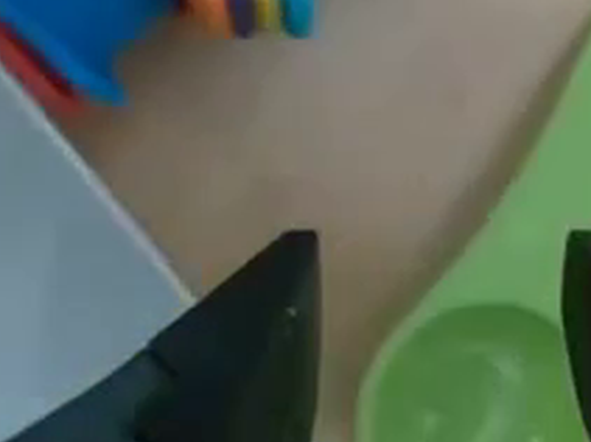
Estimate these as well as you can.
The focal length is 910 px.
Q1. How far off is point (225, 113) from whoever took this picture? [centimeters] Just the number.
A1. 19.5

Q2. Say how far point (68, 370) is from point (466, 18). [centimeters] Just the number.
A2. 11.3

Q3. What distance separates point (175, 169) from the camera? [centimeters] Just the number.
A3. 19.4

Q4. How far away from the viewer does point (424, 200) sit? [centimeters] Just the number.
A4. 19.9

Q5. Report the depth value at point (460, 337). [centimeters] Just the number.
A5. 19.0

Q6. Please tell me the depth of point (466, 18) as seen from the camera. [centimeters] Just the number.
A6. 20.0

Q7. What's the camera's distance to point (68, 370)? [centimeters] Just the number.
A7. 19.1

